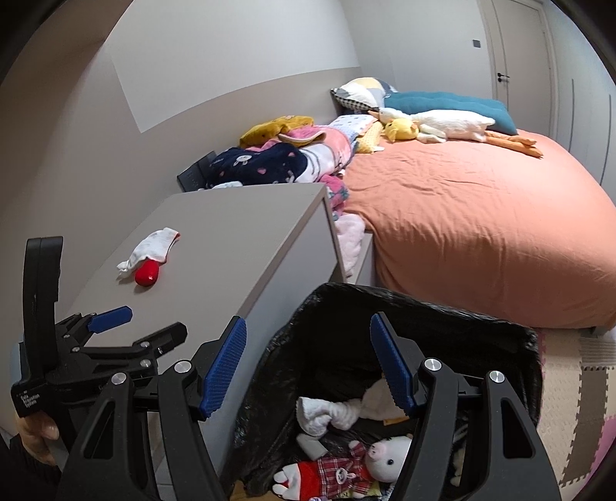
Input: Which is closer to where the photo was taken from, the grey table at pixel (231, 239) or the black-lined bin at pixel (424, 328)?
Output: the black-lined bin
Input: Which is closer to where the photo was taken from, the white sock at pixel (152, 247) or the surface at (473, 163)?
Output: the white sock at pixel (152, 247)
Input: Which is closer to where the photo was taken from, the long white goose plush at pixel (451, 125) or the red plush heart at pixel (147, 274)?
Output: the red plush heart
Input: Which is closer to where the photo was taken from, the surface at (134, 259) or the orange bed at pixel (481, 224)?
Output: the surface at (134, 259)
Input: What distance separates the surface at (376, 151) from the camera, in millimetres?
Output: about 1111 mm
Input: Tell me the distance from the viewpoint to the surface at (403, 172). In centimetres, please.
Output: about 91 cm
